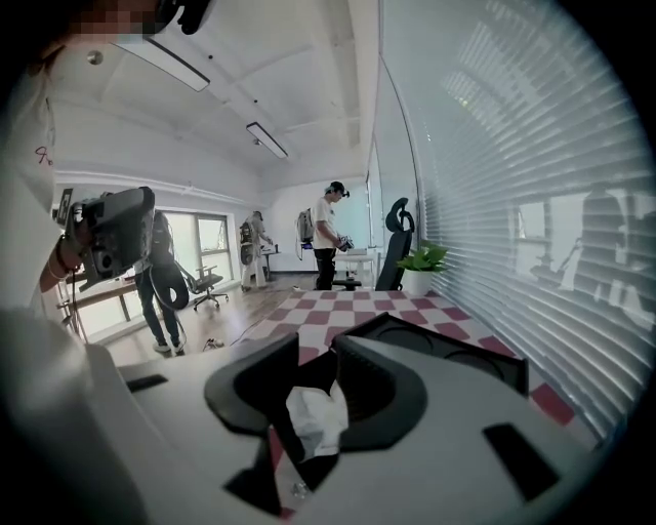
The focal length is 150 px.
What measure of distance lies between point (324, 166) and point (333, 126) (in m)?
1.111

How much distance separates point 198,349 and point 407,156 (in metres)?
2.536

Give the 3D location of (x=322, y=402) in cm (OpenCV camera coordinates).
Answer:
(0.3, 17.0, 15.2)

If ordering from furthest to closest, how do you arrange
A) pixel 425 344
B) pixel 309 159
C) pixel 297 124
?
pixel 309 159
pixel 297 124
pixel 425 344

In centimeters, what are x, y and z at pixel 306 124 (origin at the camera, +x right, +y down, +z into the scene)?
(-24.7, -266.0, 238.9)

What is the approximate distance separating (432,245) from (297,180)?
14.028 feet

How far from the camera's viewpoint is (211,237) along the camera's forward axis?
3317 mm

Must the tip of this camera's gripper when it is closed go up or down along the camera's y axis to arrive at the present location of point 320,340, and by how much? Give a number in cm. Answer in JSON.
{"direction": "down", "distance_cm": 12.7}

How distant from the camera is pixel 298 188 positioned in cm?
405.6

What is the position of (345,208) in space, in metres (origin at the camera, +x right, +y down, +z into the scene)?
(0.674, -1.416, 3.869)

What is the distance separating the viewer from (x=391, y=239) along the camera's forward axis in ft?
3.408

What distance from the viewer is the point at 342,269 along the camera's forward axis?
13.433ft

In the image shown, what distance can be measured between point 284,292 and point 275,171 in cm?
351.5

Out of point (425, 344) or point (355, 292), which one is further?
point (355, 292)

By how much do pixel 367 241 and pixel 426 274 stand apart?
355.0 centimetres

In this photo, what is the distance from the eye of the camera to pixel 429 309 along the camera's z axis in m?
0.427

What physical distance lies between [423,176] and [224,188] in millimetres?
3863

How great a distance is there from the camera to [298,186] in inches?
159.31

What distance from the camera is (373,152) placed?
197.5cm

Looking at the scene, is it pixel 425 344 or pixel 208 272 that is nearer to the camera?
pixel 425 344

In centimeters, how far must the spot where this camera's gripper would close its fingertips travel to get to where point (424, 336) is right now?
21.3

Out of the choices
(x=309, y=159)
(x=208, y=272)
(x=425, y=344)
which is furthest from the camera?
(x=309, y=159)

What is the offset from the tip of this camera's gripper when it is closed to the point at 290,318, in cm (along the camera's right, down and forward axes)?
(-8.2, 11.5, 34.5)

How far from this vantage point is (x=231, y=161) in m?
3.150

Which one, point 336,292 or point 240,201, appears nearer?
point 336,292

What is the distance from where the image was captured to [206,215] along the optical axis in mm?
3090

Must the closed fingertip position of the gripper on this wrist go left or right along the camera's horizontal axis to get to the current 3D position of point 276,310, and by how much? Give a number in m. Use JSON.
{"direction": "left", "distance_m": 0.144}
